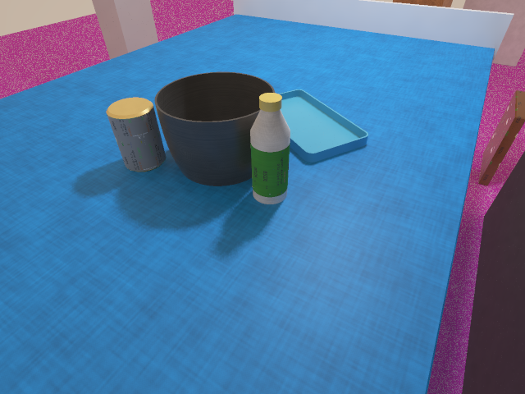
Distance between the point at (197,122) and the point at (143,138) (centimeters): 13.4 cm
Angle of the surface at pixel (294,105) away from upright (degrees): 90 deg
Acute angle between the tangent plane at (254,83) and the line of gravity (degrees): 1 deg
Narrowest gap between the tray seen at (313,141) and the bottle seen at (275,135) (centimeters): 8.4 cm
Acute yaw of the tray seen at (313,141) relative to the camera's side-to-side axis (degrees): 63 deg
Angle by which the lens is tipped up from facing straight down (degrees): 49 deg
